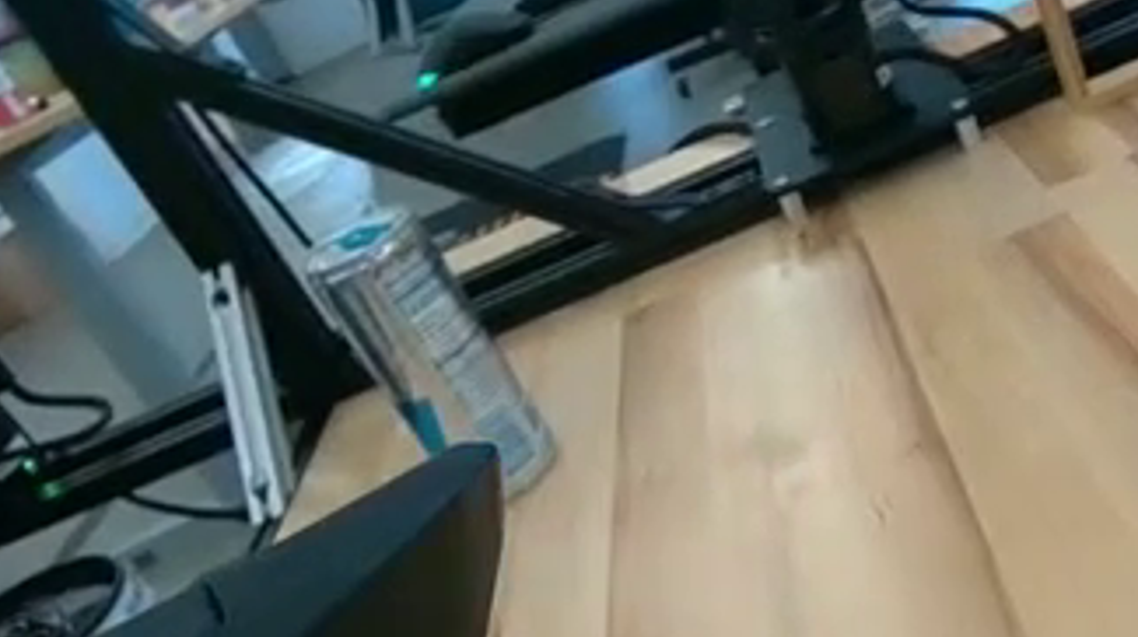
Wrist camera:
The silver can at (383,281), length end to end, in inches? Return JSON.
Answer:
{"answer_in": 5.4}
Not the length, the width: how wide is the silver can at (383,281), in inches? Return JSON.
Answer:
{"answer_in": 1.8}
